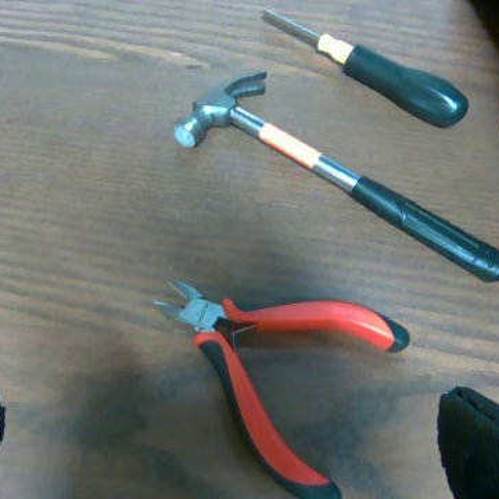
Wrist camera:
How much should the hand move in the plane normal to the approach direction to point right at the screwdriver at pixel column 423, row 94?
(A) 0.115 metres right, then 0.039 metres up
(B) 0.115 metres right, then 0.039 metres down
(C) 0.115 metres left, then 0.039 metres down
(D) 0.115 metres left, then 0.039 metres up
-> A
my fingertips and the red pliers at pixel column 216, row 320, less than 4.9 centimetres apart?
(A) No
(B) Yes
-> A
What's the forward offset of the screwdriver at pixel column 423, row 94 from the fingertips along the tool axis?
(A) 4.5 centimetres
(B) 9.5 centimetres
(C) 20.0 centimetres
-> C
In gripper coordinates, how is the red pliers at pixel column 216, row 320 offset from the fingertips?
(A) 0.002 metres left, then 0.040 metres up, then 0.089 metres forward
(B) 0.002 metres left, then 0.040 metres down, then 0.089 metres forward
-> B
